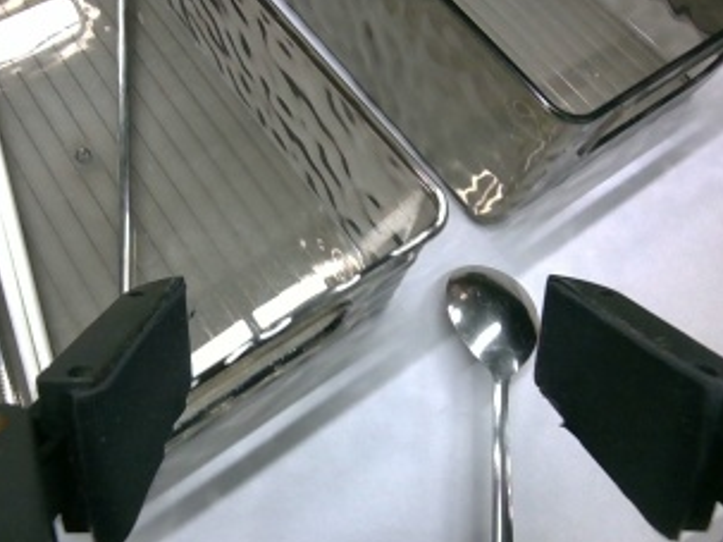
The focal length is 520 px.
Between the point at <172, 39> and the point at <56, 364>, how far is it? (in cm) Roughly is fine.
~23 centimetres
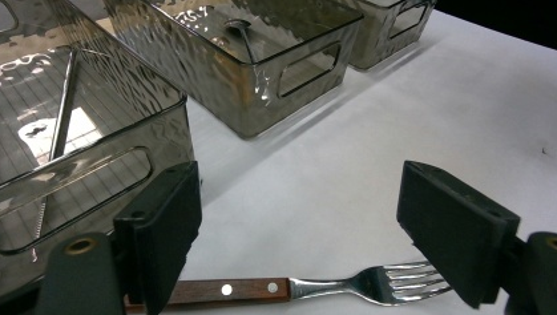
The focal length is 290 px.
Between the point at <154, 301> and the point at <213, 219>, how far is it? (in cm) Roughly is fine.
~14 centimetres
